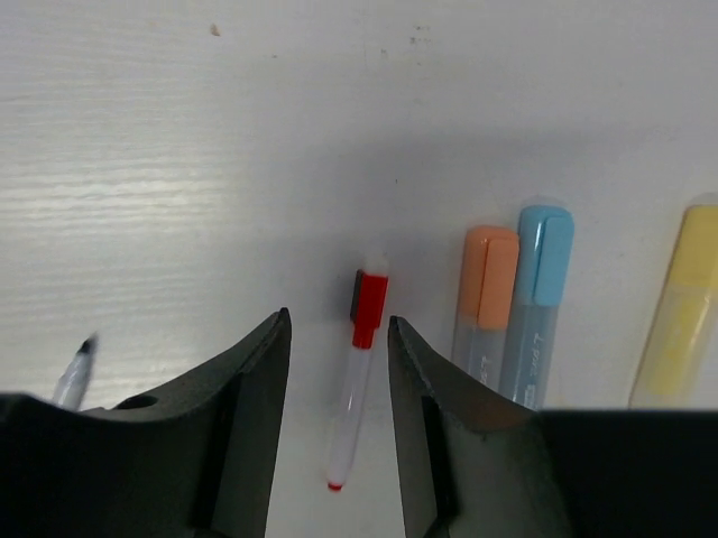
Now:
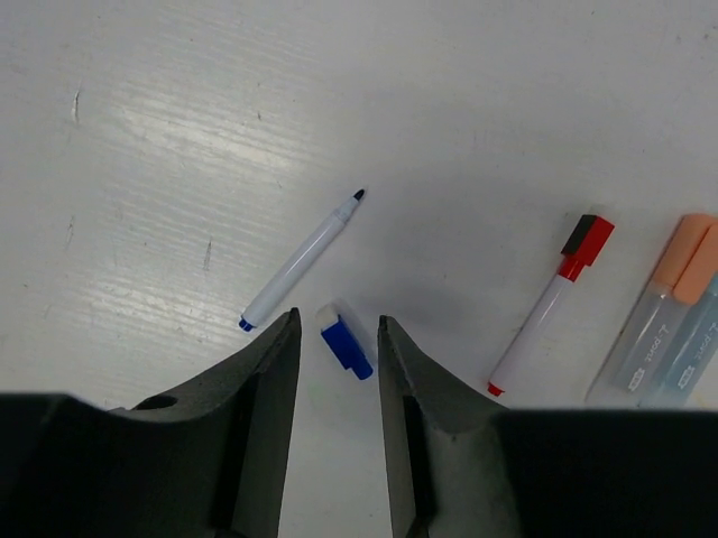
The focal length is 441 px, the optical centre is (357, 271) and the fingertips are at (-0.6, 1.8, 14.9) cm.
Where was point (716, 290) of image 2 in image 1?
[526, 299]
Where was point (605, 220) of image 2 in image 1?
[373, 275]
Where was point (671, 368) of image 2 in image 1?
[515, 392]
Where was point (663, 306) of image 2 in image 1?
[477, 338]
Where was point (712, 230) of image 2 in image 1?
[493, 244]
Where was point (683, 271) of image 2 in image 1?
[481, 297]
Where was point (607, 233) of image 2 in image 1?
[383, 288]
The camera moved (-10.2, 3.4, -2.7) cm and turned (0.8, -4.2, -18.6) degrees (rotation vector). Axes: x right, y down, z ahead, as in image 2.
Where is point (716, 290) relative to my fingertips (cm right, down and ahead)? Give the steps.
Match in image 1: (526, 299)
Lens distortion: small
Without the rotation = (526, 299) rotated by (-0.8, 4.2, 18.6) degrees = (544, 366)
Shift in x = 544 − 716 = -172 px
Pixels from centre = 544 − 357 = 187 px
Depth = (focal length × move right − pixels from centre × move ahead) ÷ shift = (441 × (-10.2) − 187 × (-2.7)) ÷ (-172) = (-4498.2 − (-504.9)) ÷ (-172) = -3993.3 ÷ (-172) = 23.2 cm
Right of the camera ≈ 19.2 cm
Down from the camera ≈ 1.0 cm
Offset = (right, down, depth) − fingertips = (19.2, 1.0, 23.2) − (-0.6, 1.8, 14.9) = (19.8, -0.8, 8.3) cm
If I closed now, would that point be between the fingertips? no
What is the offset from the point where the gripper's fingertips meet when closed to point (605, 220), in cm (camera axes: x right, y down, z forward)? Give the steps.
Match in image 1: (373, 275)
Lens distortion: small
Without the rotation = (373, 275) rotated by (-0.8, 4.2, 18.6) degrees = (402, 291)
Shift in x = 402 − 605 = -203 px
Pixels from centre = 402 − 357 = 45 px
Depth = (focal length × move right − pixels from centre × move ahead) ÷ shift = (441 × (-10.2) − 45 × (-2.7)) ÷ (-203) = (-4498.2 − (-121.5)) ÷ (-203) = -4376.7 ÷ (-203) = 21.6 cm
Right of the camera ≈ 12.3 cm
Down from the camera ≈ -2.6 cm
Offset = (right, down, depth) − fingertips = (12.3, -2.6, 21.6) − (-0.6, 1.8, 14.9) = (12.9, -4.4, 6.7) cm
If I closed now, would that point be between the fingertips? no
